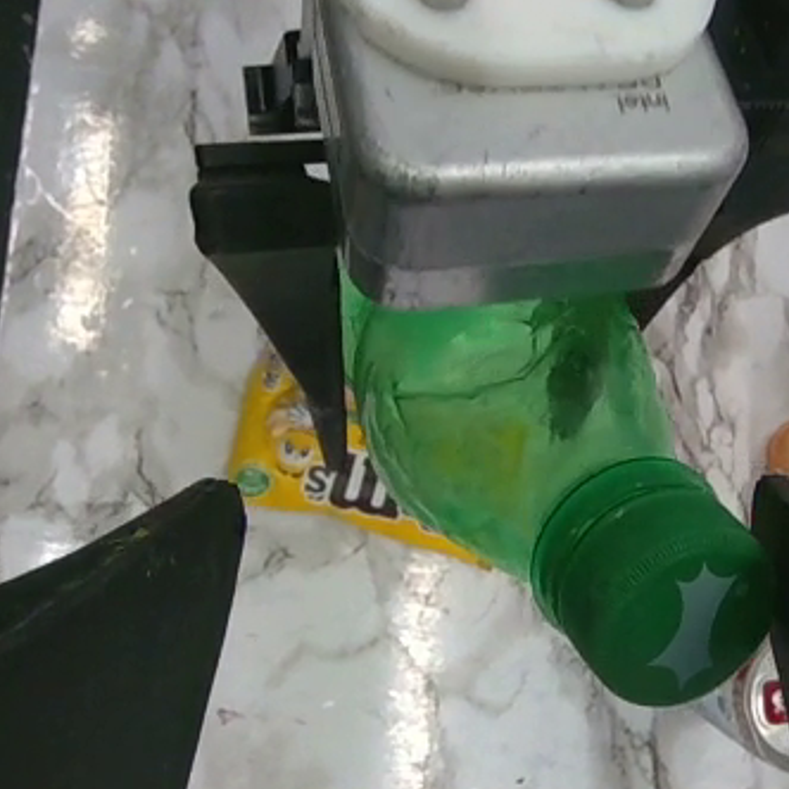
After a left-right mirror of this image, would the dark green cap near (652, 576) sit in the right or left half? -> left
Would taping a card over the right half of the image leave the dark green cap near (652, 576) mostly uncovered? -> no
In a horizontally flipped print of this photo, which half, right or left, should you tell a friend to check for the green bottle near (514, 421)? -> left
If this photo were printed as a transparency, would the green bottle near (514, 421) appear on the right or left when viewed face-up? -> right
